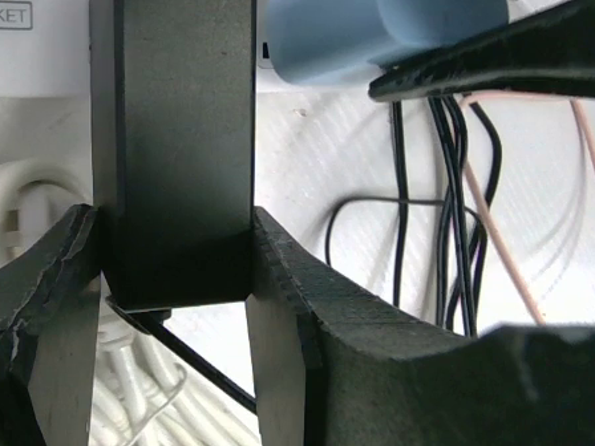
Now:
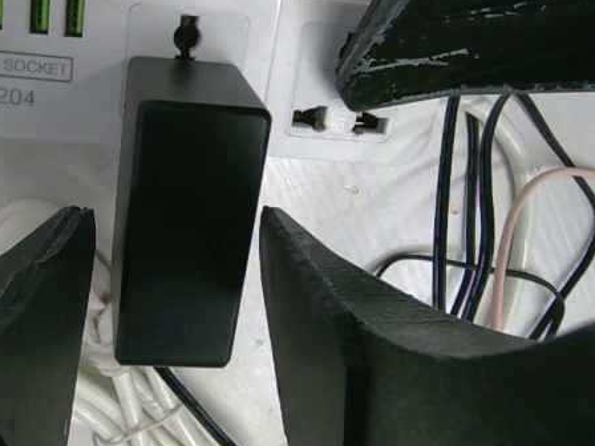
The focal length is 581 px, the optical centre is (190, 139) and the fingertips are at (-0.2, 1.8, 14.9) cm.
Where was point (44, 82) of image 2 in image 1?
[2, 32]
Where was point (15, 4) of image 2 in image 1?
out of view
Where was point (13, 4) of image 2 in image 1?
out of view
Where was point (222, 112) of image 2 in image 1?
out of view
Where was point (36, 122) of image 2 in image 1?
out of view
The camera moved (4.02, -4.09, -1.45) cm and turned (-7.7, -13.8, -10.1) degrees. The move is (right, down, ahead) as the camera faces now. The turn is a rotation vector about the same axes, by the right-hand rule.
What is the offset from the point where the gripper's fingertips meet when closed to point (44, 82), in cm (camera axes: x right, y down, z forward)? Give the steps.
In image 1: (2, 32)
Lens distortion: small
Without the rotation = (2, 32) rotated by (7.7, 13.8, 10.1) degrees = (172, -64)
Disparity in y = -64 − 82 = -146 px
Pixels from centre = -64 − 139 = -203 px
Depth = (focal length × move down − pixels from centre × move ahead) / disparity = (581 × (-4.09) − (-203) × (-1.45)) / (-146) = (-2376.29 − 294.35) / (-146) = -2670.64 / (-146) = 18.3 cm
Right of the camera = (x − centre x) × depth / focal length = (44 − 190) × 18.3 / 581 = -4.6 cm
Down from the camera = (y − centre y) × depth / focal length = (82 − 139) × 18.3 / 581 = -1.8 cm
Offset = (right, down, depth) − fingertips = (-4.6, -1.8, 18.3) − (-0.2, 1.8, 14.9) = (-4.4, -3.6, 3.4) cm
Between the fingers? no
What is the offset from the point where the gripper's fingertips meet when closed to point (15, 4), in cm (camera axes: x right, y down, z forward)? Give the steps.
In image 1: out of view, so can't triangulate
Estimated depth ≈ 17.4 cm
Right of the camera = (x − centre x) × depth / focal length = (15 − 190) × 17.4 / 581 = -5.2 cm
Down from the camera = (y − centre y) × depth / focal length = (4 − 139) × 17.4 / 581 = -4.0 cm
Offset = (right, down, depth) − fingertips = (-5.2, -4.0, 17.4) − (-0.2, 1.8, 14.9) = (-5.0, -5.8, 2.5) cm
Between the fingers? no
